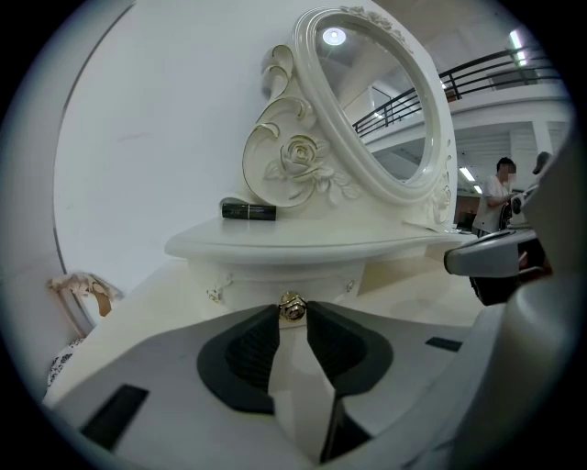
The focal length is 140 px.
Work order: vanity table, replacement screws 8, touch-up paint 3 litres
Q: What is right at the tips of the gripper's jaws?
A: A gold-coloured knob
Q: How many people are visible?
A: There is one person visible.
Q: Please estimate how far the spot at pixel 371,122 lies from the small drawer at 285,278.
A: ~474.6cm
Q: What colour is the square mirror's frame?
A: The mirror is oval, not square, and its frame is white.
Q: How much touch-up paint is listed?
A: 3 litres
